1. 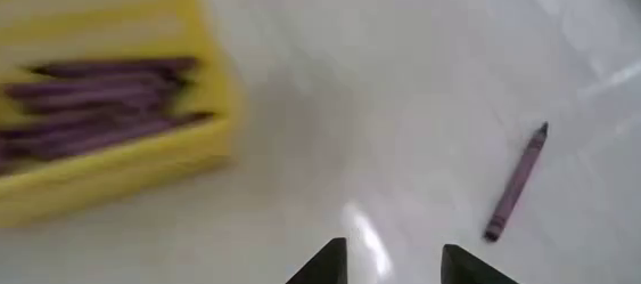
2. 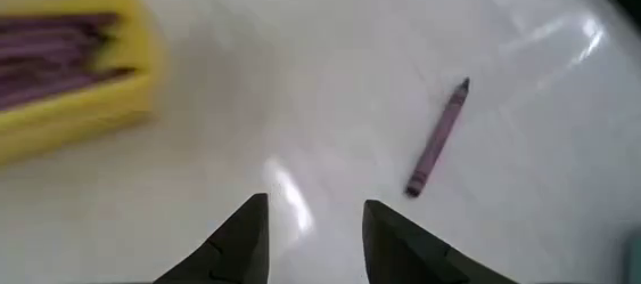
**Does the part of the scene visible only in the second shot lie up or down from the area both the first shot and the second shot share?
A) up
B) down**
B

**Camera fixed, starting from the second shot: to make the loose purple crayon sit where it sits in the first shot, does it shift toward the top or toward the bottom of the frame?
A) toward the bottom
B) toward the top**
A

